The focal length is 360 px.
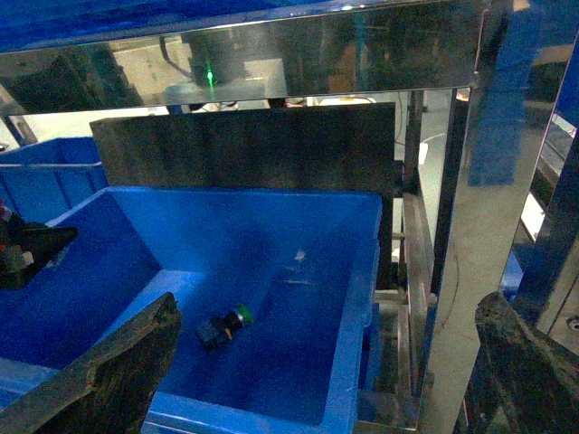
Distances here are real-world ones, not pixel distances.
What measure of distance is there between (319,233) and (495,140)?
0.360 m

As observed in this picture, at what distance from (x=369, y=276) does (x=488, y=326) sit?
10.36 inches

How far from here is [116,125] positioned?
22.57 inches

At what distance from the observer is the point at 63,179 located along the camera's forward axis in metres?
0.881

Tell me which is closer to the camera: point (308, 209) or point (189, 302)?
point (308, 209)

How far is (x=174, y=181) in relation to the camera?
1.933 feet

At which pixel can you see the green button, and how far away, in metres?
[224, 325], 0.502 metres

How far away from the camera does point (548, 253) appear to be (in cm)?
27.6

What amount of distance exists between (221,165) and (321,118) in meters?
0.172

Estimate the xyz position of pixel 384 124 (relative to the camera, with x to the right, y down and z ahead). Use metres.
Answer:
(0.113, -0.125, 0.451)

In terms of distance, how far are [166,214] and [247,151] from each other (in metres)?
0.186

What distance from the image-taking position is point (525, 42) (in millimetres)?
154

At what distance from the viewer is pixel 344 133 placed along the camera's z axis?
0.470 m

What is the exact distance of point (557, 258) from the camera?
0.261 m

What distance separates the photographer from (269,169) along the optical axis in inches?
20.73

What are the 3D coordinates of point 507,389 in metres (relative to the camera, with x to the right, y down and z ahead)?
(0.051, 0.039, 0.085)

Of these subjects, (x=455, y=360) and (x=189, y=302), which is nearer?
(x=455, y=360)

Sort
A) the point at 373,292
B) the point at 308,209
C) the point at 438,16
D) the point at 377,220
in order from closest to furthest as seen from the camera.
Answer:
the point at 438,16 < the point at 373,292 < the point at 377,220 < the point at 308,209
